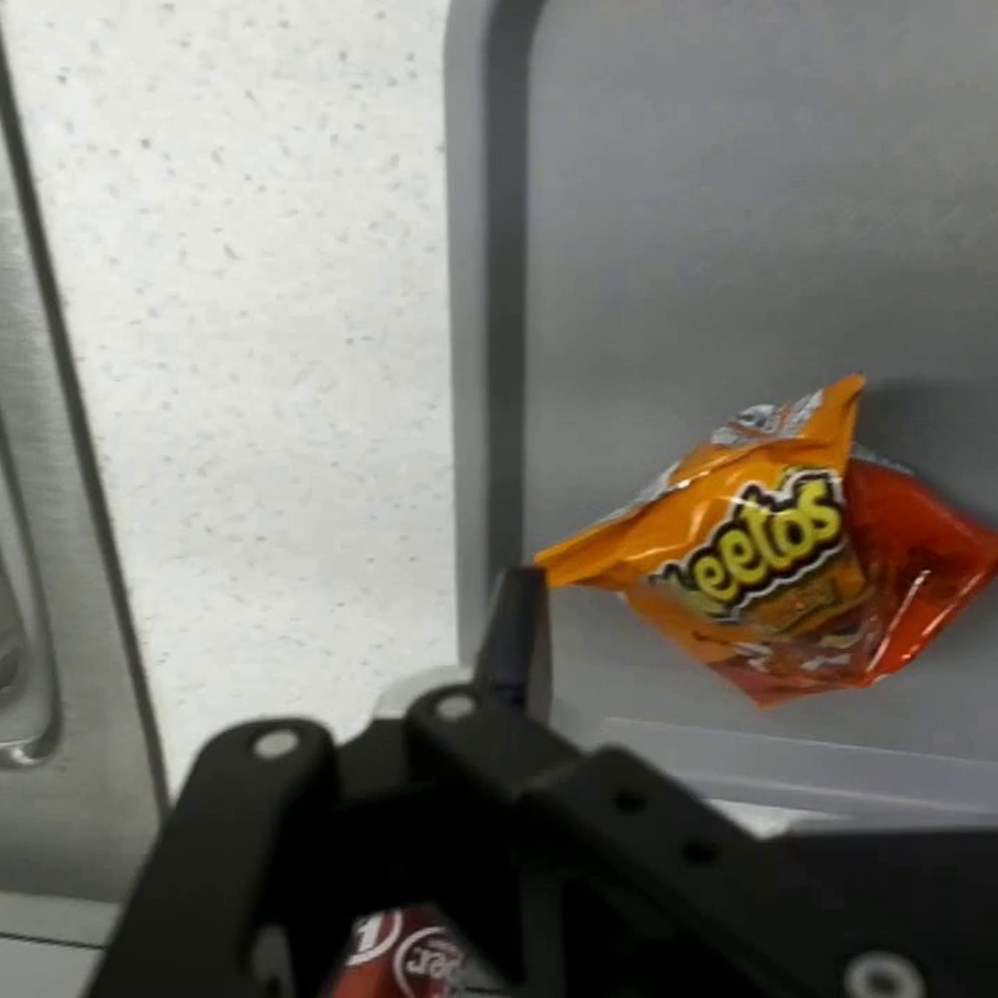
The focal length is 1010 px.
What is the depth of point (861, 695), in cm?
36.6
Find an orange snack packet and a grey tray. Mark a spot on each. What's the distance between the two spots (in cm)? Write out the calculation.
Orange snack packet: at (785, 552), depth ≈ 27.1 cm
Grey tray: at (772, 205), depth ≈ 28.9 cm
Difference across the image ≈ 9.8 cm
Depth difference = 28.9 − 27.1 = 1.8 cm
Straight-line distance = √(difference across the image² + depth difference²) = √(9.8² + 1.8²) = 10.0 cm
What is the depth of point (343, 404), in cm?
33.4
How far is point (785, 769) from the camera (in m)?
0.38
